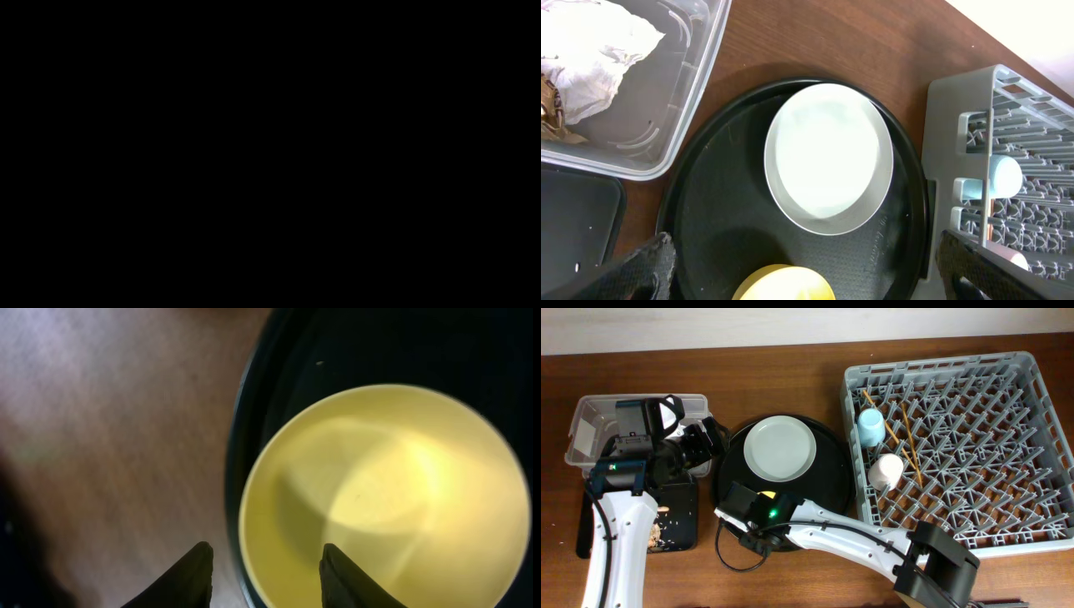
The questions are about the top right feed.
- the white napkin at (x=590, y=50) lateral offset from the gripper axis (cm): 18.0 left
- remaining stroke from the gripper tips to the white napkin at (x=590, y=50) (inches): 6.5
